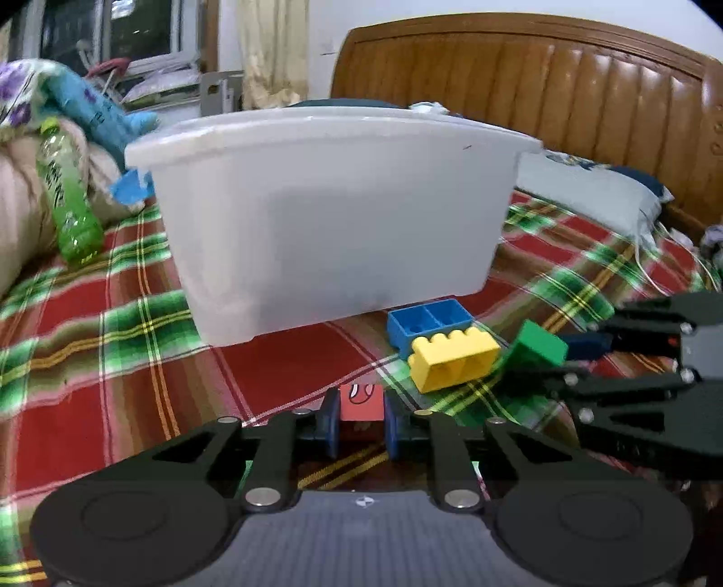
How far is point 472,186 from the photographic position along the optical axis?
0.676 ft

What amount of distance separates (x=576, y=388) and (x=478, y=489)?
4.10 inches

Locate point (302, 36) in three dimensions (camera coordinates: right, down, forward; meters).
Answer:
(-0.379, -1.800, 1.532)

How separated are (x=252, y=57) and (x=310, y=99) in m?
0.496

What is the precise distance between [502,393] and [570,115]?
36.63 inches

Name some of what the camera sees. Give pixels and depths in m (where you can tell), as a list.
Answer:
- green plastic bottle [68,203]
- small red block [361,401]: 0.136 m
- pillow [601,193]: 0.470 m
- big translucent white container [334,216]: 0.183 m

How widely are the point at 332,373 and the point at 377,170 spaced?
0.117 meters

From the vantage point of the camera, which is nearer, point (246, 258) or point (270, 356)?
point (246, 258)

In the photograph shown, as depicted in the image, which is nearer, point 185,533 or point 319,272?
point 185,533

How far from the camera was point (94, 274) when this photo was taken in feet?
0.919

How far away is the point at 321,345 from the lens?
0.689 feet

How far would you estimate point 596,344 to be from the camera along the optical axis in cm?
16.0

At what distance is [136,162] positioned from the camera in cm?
11.9

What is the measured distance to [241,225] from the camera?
16.5 cm

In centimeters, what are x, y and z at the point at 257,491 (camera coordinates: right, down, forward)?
(-2.2, 3.5, 6.1)

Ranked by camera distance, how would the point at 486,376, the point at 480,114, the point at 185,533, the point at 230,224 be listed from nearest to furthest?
the point at 185,533
the point at 230,224
the point at 486,376
the point at 480,114

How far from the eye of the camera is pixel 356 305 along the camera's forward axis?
23.4 cm

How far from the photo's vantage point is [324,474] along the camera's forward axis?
0.476ft
